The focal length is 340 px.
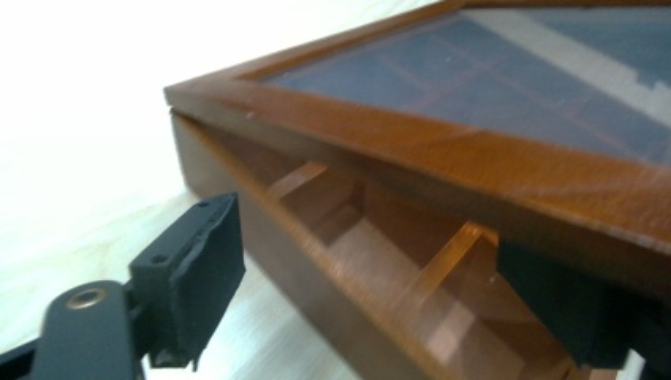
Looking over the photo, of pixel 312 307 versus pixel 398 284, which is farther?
pixel 398 284

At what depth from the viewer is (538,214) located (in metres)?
0.06

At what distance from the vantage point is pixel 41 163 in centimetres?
18.5

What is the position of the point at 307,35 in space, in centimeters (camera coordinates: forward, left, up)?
(32.6, 2.7, 14.7)

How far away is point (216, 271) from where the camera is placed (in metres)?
0.08

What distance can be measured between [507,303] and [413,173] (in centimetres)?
12.7

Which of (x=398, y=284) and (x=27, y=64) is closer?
(x=398, y=284)

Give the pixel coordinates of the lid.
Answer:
[443,143]

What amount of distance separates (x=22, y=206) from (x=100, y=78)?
110 mm

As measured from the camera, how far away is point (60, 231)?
0.536 feet

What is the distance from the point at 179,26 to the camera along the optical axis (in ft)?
0.97

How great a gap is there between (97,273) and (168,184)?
5.7 cm

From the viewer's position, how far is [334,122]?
9.2 cm

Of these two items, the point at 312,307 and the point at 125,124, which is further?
the point at 125,124

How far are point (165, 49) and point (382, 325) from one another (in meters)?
0.27

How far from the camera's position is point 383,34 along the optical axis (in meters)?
0.24

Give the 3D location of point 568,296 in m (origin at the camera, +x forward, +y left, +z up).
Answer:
(0.069, -0.047, -0.022)

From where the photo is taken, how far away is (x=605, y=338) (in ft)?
0.20
